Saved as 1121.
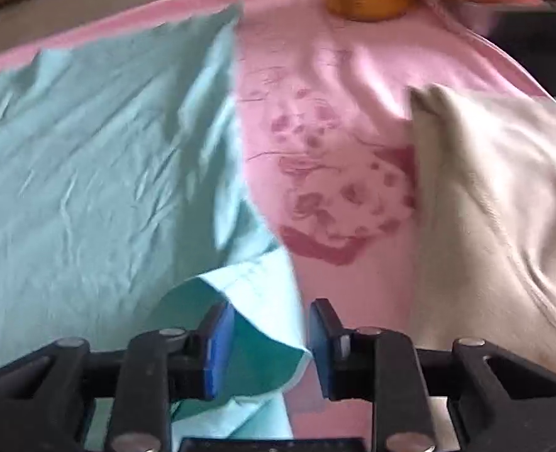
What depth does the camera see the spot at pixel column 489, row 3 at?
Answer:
Approx. 12.1 inches
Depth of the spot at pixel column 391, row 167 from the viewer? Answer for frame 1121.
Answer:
Approx. 10.3 inches
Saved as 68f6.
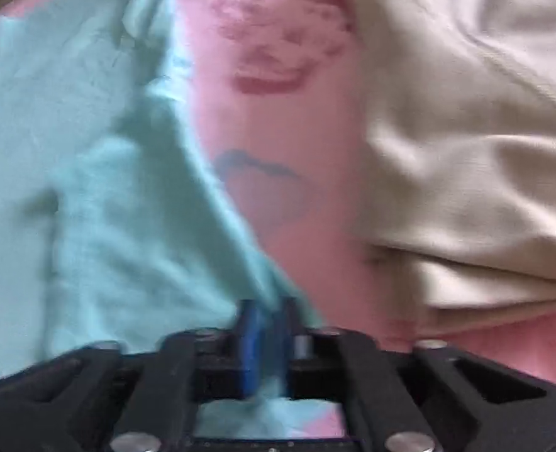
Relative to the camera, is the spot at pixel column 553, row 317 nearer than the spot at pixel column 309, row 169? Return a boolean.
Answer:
True
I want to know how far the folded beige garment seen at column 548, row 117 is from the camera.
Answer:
Approx. 5.6 inches
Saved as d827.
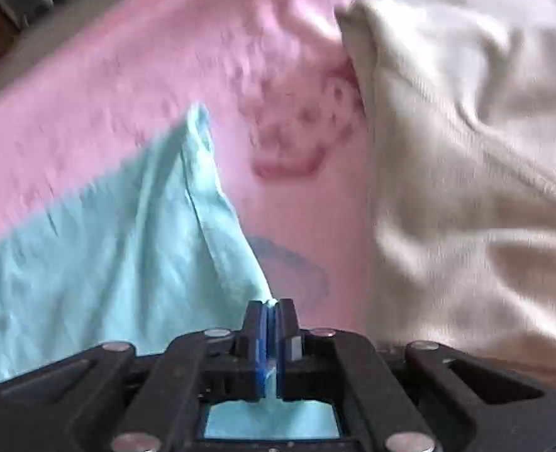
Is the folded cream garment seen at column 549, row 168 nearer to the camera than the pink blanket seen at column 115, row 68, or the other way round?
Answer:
The folded cream garment
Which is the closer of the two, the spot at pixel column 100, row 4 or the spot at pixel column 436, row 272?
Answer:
The spot at pixel column 436, row 272
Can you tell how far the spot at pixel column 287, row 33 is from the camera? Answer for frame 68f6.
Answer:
Approx. 9.9 inches
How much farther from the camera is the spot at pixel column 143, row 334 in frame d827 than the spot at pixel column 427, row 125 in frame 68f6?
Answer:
2.6 inches
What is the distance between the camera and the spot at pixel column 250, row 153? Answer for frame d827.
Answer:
Approx. 10.7 inches
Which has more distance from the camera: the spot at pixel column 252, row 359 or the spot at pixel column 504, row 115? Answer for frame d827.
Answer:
The spot at pixel column 504, row 115
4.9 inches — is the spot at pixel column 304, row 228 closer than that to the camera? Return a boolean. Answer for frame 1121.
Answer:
False
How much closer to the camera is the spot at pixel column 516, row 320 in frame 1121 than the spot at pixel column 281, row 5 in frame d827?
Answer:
7.5 inches
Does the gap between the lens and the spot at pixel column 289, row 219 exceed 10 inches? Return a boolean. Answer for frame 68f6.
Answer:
False
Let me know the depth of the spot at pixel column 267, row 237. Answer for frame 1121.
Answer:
Approx. 9.1 inches
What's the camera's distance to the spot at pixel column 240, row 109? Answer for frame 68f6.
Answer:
Approx. 9.0 inches
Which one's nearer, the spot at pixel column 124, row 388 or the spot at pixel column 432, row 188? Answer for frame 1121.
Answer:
The spot at pixel column 124, row 388
